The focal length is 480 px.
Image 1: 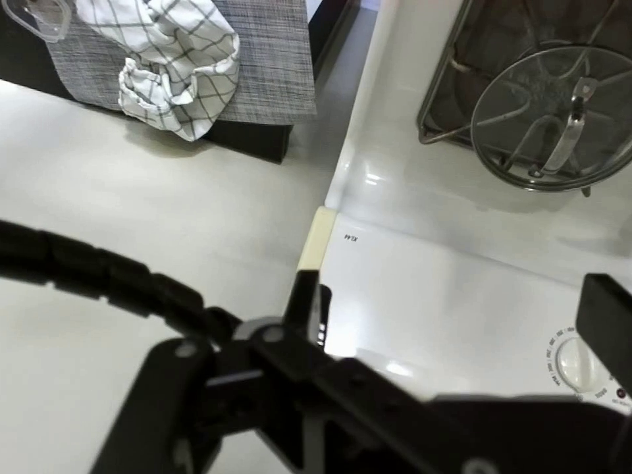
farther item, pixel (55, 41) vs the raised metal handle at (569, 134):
Pixel (55, 41).
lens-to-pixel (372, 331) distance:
44.6 cm.
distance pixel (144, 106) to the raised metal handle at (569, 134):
61.4 cm.
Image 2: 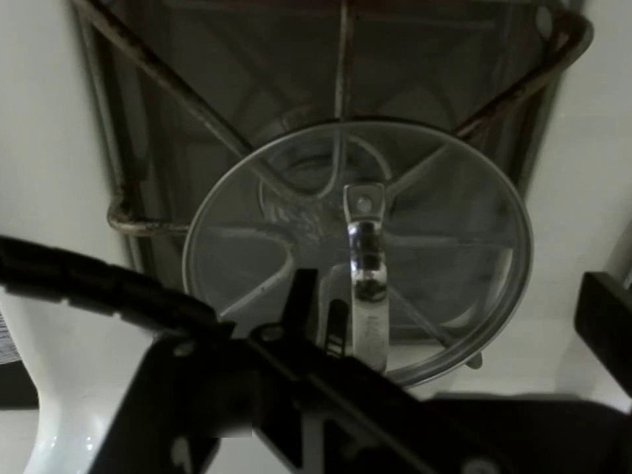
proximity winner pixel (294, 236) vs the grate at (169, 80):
The grate at (169, 80).
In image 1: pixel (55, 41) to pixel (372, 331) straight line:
68.6 cm.
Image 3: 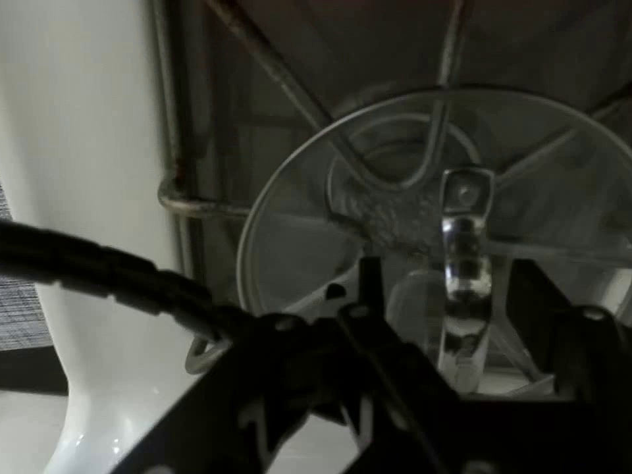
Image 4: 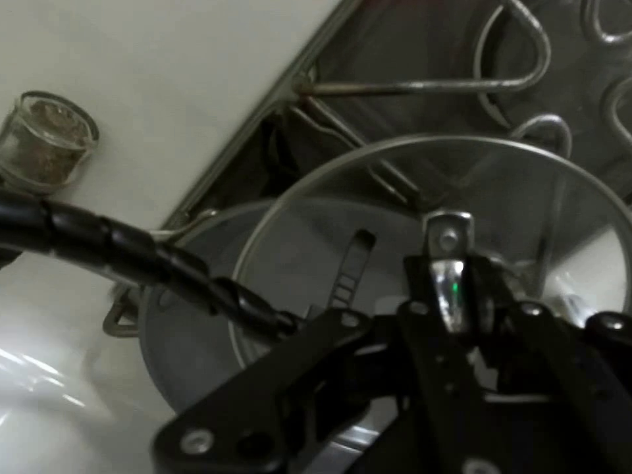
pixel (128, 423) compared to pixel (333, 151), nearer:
Pixel (333, 151).
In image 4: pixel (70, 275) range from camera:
36.7 cm.
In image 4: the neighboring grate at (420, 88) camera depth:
25.7 cm.
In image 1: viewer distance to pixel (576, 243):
59.9 cm.
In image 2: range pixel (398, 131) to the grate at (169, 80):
9.3 cm.
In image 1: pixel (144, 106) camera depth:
77.3 cm.
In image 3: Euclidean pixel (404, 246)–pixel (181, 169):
10.5 cm.
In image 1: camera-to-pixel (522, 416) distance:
8.8 cm.
